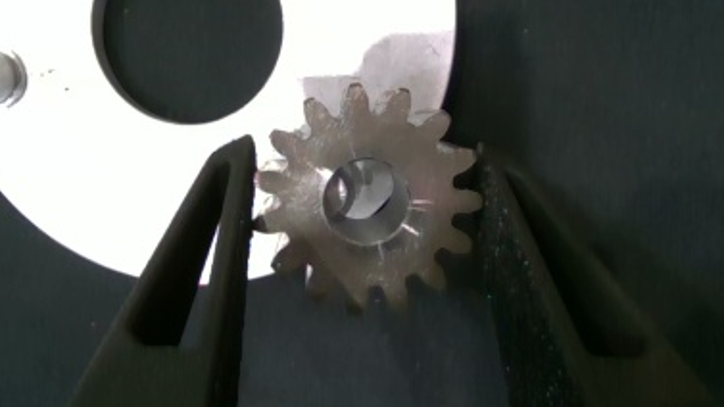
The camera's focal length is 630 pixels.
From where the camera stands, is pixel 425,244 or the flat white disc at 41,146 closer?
Pixel 425,244
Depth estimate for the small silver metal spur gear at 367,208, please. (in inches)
About 4.5 in
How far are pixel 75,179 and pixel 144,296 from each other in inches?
About 3.8 in
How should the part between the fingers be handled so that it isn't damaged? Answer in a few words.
Grip gently, protecting the teeth.
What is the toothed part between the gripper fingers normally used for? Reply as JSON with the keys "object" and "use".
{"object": "gear", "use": "passing rotation and force to another part by meshing teeth"}
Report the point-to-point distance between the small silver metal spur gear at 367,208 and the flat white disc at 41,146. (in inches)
About 3.9 in
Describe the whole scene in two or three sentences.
Two dark gripper fingers are on either side of a toothed gear with a round hole in its middle. Behind it is a bright, flat, pale disc with a large round opening, partly cut off by the edge of the photo. The background is a plain dark surface.
